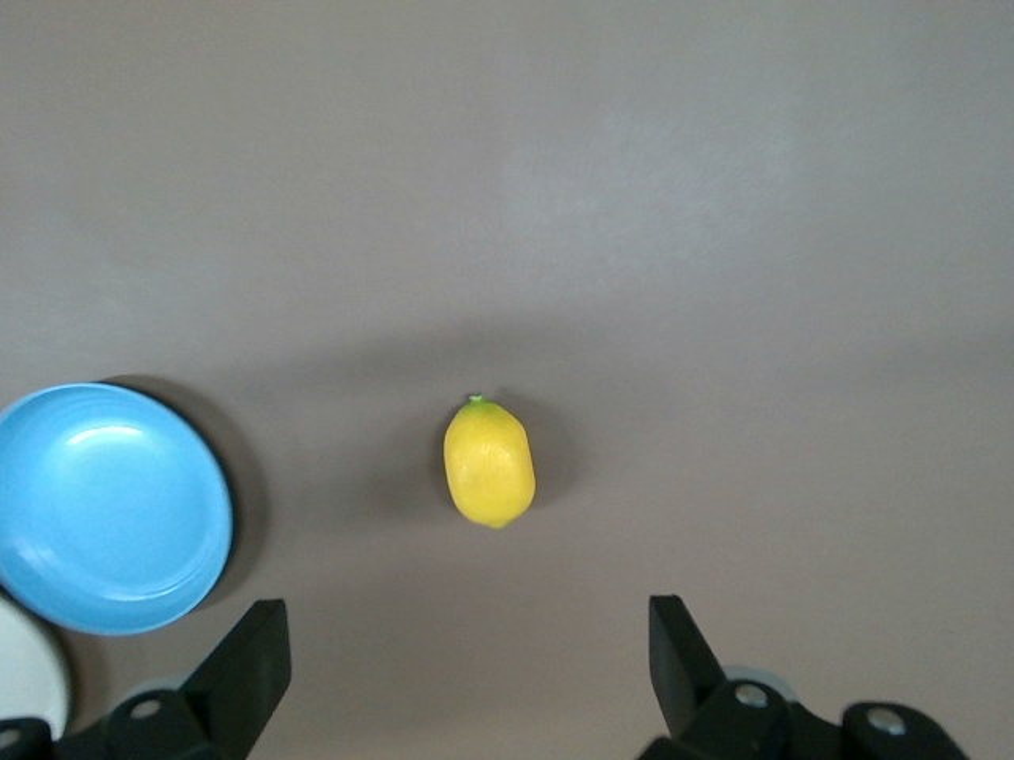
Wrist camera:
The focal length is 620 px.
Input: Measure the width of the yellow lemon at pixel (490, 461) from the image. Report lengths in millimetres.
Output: 57 mm.
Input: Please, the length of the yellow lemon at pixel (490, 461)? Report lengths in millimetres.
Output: 91 mm.
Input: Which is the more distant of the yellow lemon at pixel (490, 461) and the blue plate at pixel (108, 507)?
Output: The blue plate.
